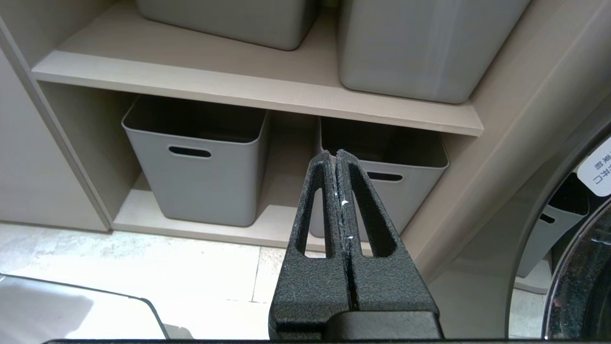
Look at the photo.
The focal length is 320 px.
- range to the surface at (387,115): 514 millimetres.
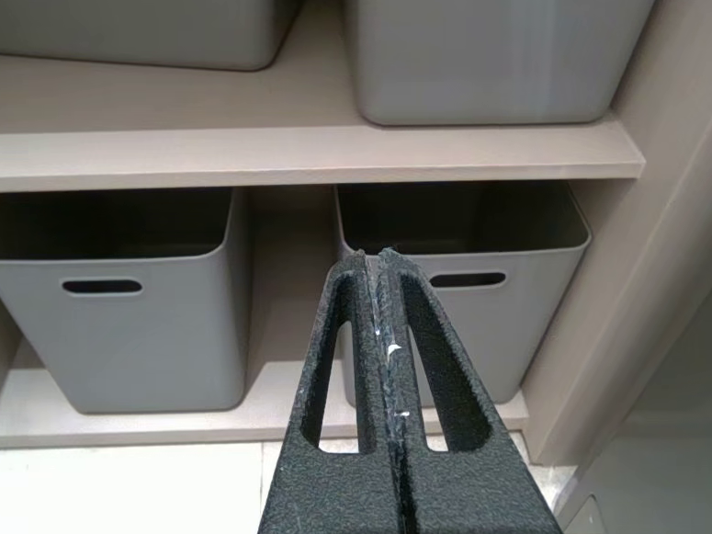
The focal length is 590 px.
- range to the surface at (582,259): 649 millimetres.
